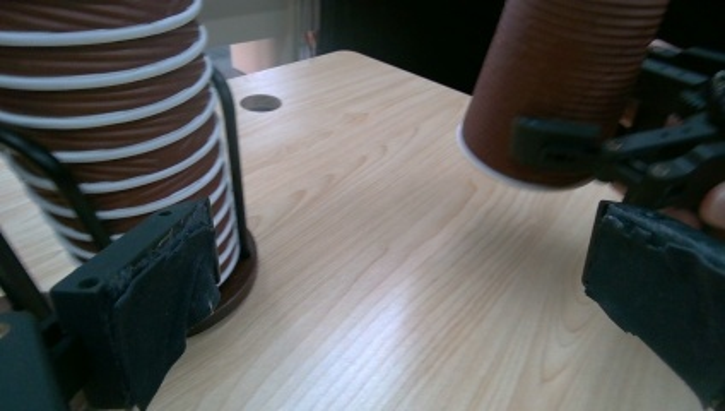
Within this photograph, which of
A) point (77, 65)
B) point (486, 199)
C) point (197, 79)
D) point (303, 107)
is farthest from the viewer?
point (303, 107)

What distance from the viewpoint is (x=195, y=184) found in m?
0.172

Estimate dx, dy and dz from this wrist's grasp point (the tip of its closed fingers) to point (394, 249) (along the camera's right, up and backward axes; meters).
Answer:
(0.014, -0.025, -0.170)

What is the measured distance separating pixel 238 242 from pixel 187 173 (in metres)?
0.077

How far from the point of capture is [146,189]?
15.5 cm

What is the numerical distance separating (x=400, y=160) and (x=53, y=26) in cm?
30.4

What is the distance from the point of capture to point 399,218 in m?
0.312

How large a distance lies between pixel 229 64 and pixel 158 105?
242.1 cm

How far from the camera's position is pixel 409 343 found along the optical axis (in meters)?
0.223

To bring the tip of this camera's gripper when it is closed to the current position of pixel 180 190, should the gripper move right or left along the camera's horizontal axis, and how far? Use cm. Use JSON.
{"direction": "left", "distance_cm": 9.2}

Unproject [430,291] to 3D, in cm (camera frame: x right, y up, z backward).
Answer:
(4.6, -5.9, -25.4)

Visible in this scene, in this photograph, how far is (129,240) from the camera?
0.221ft

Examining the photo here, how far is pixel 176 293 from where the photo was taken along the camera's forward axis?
71 millimetres

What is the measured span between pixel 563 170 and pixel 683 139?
1.89 inches

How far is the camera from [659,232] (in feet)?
0.237

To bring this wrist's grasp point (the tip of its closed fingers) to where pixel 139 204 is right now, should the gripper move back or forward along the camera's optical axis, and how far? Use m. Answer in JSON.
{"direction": "forward", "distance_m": 0.043}

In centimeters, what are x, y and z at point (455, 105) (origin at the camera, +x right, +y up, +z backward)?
(12.9, 13.9, -51.3)

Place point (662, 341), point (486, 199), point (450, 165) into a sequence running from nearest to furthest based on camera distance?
point (662, 341) < point (486, 199) < point (450, 165)

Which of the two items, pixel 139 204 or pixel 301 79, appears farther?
pixel 301 79

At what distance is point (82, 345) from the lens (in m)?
0.056

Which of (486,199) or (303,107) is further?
(303,107)

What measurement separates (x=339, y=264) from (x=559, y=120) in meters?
0.165

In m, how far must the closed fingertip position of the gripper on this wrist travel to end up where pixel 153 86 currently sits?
0.105

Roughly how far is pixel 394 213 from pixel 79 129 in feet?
0.750

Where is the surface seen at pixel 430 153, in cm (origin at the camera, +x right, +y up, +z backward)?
(7.3, 5.7, -40.2)

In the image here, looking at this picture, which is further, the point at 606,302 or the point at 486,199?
the point at 486,199

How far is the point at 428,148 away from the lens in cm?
41.1
